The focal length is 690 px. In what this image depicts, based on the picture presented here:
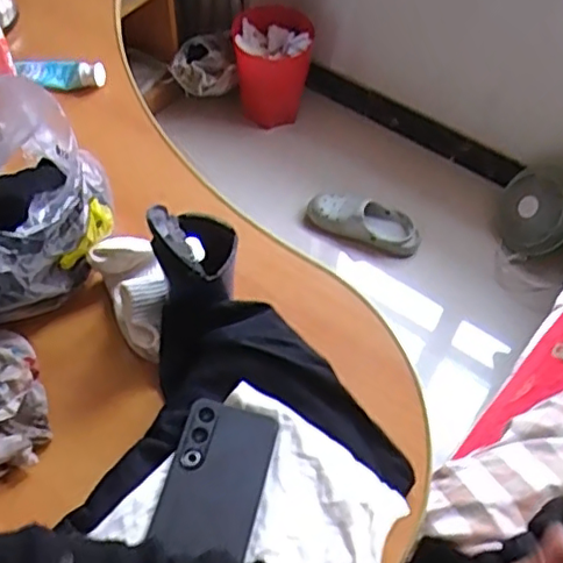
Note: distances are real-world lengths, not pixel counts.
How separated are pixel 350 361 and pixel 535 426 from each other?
35.1 centimetres

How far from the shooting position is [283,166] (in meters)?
1.987

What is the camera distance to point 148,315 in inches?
26.95

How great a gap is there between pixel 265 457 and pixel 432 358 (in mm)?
2415

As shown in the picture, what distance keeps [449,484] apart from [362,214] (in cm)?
93.6

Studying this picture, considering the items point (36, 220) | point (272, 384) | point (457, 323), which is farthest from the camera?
point (457, 323)

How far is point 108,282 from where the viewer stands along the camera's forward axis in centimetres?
73.9

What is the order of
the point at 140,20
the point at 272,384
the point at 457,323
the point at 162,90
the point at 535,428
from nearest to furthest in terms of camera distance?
the point at 272,384 < the point at 535,428 < the point at 140,20 < the point at 162,90 < the point at 457,323

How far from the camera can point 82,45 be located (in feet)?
3.647

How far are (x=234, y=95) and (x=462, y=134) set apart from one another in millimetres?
616

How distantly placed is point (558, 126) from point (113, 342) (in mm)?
1417

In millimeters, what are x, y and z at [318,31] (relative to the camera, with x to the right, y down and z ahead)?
(95, -651, 1800)

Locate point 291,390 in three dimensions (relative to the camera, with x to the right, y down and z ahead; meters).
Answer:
(0.009, 0.102, 0.640)

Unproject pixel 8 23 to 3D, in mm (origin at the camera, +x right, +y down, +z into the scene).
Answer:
(-381, -360, 957)

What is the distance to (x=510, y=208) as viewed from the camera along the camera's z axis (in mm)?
1702

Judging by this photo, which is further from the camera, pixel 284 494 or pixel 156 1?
pixel 156 1

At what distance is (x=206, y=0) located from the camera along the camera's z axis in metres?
1.975

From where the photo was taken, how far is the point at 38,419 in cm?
63.8

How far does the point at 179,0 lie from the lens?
2.049 m

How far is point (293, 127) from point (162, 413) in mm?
1426

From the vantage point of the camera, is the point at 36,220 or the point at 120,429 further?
the point at 120,429

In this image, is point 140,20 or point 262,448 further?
point 140,20

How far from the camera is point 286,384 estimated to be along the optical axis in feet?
2.103
